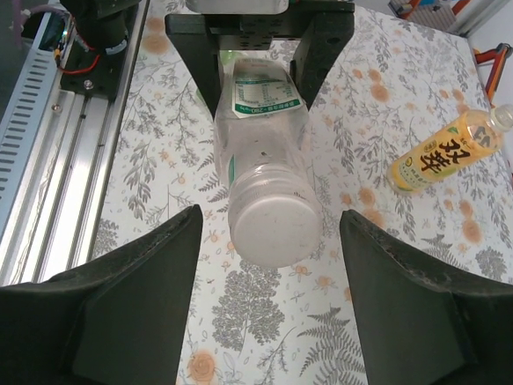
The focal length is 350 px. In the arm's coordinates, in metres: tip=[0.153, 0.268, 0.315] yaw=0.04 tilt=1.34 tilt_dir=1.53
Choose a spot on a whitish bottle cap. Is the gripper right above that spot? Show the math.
Whitish bottle cap: pixel (506, 115)
Where the gripper would land: (270, 216)
Gap right in the image ~ 0.321 m
Gap up in the image ~ 0.191 m
Image right, in the arm's axes = (cos(yaw), sin(yaw)) = (cos(0.04), sin(0.04)) = (0.999, 0.040)
Image up, in the arm's axes = (-sin(yaw), cos(yaw)) = (-0.040, 0.999)
Move = gap right * image right + gap up * image up = 0.321 * (0.999, 0.040) + 0.191 * (-0.040, 0.999) = (0.313, 0.204) m
Target = tip + move = (0.153, 0.268) + (0.313, 0.204) = (0.466, 0.472) m
Distance to move = sqrt(0.313**2 + 0.204**2) = 0.374 m
Lined up (within 0.02 m)? 0.374 >= 0.02, so no
